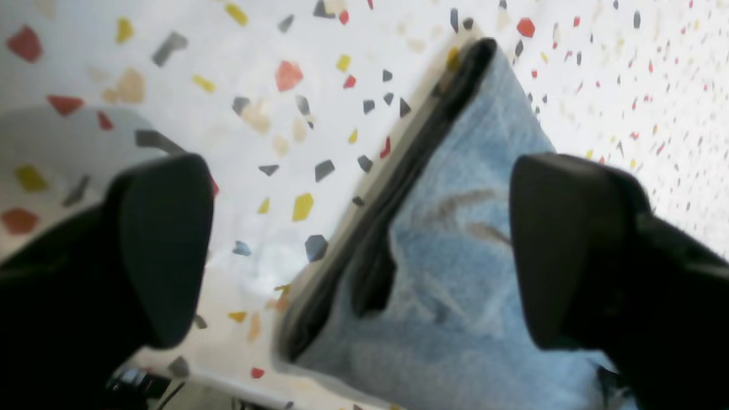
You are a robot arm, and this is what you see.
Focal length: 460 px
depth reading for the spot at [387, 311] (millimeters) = 232
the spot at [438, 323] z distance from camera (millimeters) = 286
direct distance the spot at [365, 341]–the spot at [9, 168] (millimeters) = 176
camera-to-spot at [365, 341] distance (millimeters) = 249
